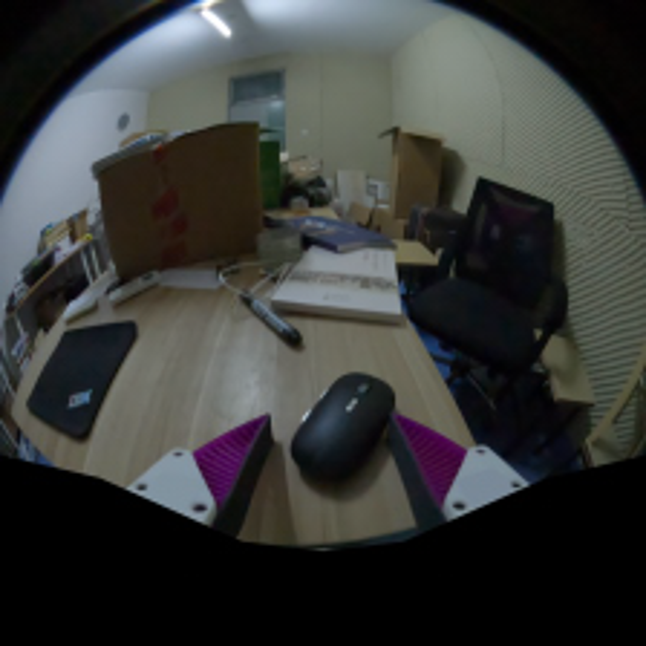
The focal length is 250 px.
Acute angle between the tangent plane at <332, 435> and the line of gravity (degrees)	76°
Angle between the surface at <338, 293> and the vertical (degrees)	88°
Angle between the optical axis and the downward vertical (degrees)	54°
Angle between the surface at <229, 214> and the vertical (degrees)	1°
